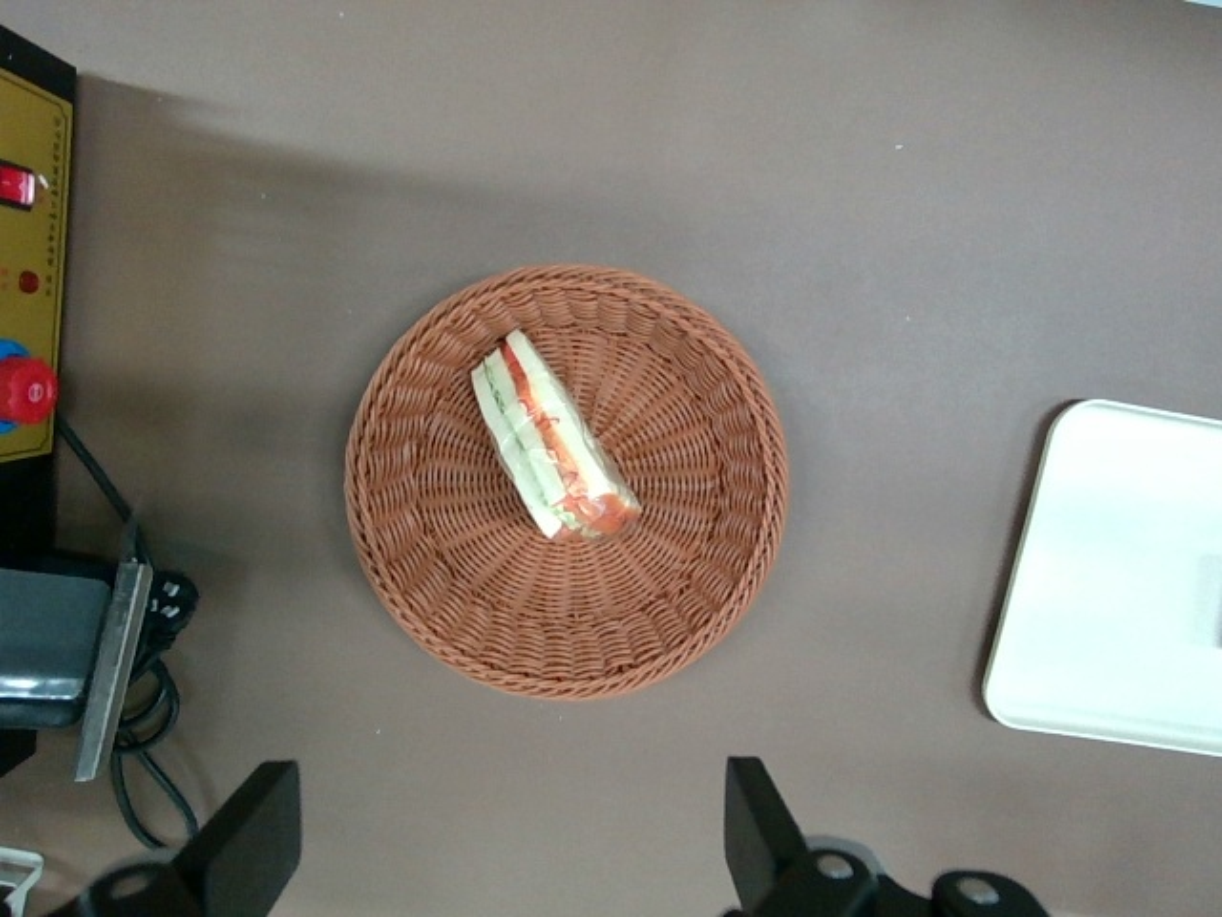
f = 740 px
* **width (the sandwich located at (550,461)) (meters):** 0.056
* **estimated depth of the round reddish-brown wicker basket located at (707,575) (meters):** 0.528
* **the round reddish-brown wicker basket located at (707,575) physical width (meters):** 0.293
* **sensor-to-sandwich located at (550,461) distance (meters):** 0.457
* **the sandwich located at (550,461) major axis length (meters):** 0.146
